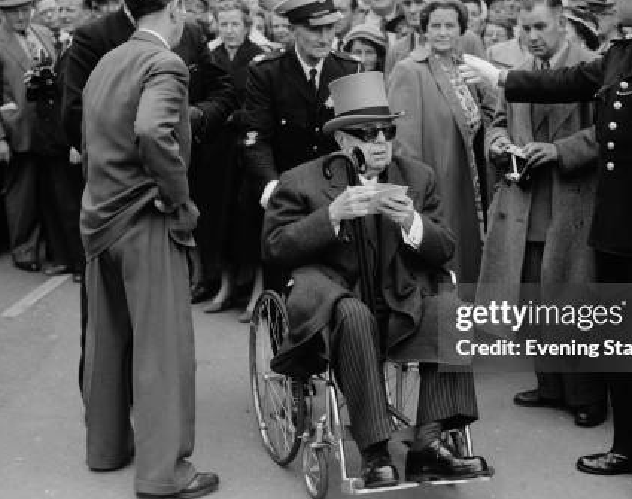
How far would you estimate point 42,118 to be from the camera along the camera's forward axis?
26.0 ft

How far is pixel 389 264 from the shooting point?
4263mm

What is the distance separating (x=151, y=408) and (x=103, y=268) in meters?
0.64

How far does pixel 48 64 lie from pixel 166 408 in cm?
448

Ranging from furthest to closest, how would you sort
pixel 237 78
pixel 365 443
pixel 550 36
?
pixel 237 78
pixel 550 36
pixel 365 443

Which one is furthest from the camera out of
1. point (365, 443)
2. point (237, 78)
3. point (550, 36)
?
point (237, 78)

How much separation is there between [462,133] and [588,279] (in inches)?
45.1

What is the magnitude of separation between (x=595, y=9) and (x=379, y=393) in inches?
150

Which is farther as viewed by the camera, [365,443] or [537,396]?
[537,396]

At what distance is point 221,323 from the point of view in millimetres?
6842

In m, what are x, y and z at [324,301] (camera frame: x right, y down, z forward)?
(0.03, 0.21, 4.01)

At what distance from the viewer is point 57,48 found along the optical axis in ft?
29.5

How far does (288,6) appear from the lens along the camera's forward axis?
5454 millimetres

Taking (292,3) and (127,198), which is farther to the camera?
(292,3)

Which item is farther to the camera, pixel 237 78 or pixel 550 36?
pixel 237 78

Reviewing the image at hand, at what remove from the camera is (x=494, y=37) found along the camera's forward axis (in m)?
9.37

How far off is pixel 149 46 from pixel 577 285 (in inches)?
99.4

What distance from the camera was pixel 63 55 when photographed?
295 inches

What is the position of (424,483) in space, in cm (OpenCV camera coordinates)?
(42, 91, 386)

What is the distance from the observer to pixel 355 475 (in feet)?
14.5

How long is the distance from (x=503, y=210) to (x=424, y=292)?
1.40m

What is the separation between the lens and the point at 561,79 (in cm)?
473

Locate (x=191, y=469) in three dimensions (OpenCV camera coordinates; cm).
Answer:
(-54, 95, 434)
